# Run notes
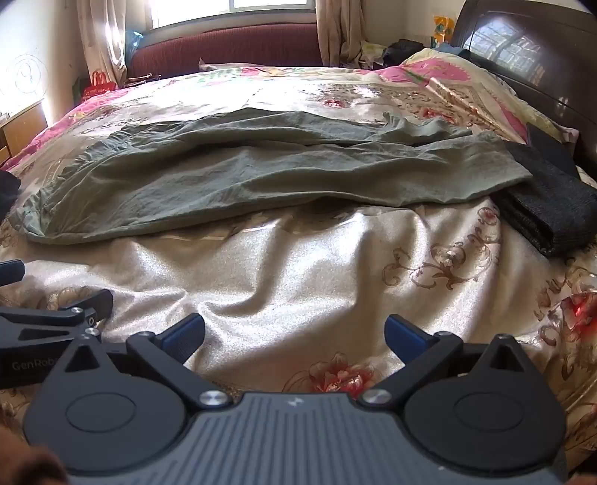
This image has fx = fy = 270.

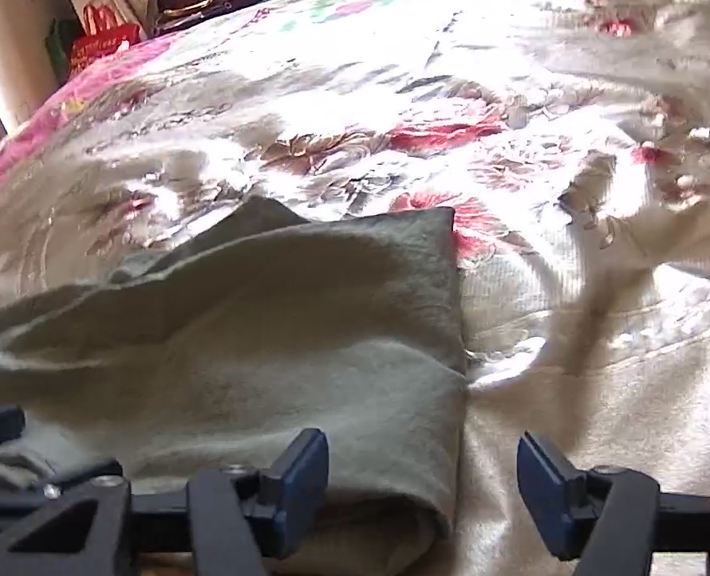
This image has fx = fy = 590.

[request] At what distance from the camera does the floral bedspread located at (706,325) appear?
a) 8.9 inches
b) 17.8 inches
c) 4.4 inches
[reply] a
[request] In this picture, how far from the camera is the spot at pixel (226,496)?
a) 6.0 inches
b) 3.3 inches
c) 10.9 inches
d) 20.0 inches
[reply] b
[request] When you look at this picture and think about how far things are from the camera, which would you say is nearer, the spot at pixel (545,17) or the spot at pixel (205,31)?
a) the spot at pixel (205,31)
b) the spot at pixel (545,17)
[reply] b
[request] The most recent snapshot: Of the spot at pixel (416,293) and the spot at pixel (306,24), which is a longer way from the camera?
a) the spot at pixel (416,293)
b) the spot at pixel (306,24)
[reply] b
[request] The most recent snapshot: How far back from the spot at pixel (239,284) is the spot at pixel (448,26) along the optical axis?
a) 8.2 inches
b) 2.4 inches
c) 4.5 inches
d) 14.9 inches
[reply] d
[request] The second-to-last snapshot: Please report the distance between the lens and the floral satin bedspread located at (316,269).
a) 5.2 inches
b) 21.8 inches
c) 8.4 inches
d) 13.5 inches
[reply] c
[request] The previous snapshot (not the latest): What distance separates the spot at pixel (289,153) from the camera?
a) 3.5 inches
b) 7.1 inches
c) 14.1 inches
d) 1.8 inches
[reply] c
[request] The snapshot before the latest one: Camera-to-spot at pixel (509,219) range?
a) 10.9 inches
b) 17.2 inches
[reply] a
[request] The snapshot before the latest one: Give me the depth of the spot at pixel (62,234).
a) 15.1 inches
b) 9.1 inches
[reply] b
